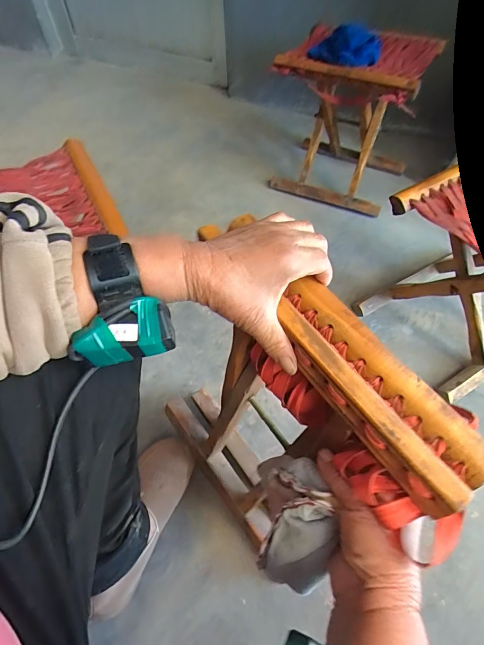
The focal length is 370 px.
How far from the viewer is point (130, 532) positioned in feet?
1.47

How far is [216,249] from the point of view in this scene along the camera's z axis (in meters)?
0.30

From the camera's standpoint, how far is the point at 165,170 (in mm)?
1144

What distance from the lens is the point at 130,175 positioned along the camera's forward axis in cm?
113.2

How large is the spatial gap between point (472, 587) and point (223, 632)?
0.34 m

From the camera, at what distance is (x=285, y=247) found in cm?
29.8

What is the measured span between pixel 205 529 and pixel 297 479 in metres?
0.31

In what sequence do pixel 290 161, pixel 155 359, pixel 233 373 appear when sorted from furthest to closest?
pixel 290 161 → pixel 155 359 → pixel 233 373

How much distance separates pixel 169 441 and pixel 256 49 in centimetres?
129.6

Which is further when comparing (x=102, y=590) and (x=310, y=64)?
(x=310, y=64)

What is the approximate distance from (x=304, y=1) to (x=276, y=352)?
4.478 ft

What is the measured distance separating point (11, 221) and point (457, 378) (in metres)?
0.70

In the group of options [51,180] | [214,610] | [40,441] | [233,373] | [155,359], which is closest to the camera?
[40,441]

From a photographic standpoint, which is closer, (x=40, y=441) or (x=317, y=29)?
(x=40, y=441)

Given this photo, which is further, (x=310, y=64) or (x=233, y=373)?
(x=310, y=64)

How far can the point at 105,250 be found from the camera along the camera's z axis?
26.6 centimetres

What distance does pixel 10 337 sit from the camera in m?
0.24

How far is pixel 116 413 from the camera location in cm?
33.8

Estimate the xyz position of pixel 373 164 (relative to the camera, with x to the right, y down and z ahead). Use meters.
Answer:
(0.364, -0.438, 1.036)

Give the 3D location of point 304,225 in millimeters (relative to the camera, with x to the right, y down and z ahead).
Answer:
(56, -87, 336)

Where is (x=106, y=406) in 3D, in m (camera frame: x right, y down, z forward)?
(-0.116, 0.072, 0.321)

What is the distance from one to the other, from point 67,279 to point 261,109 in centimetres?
124.3

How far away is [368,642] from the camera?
22.4 centimetres
